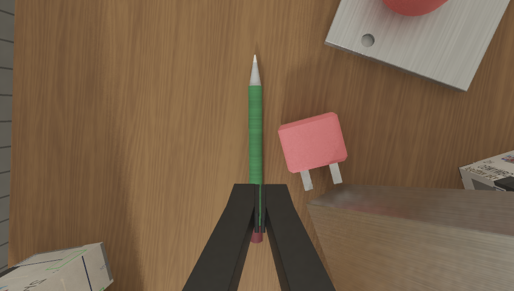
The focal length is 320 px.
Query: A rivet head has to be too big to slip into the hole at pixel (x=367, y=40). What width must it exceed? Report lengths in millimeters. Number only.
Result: 9
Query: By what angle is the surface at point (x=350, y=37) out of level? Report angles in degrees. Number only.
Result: 0
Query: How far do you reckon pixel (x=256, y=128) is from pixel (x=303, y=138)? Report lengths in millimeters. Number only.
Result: 39
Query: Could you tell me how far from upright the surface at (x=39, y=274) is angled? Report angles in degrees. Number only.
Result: 0
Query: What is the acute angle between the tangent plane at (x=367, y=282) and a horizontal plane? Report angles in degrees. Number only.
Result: 58
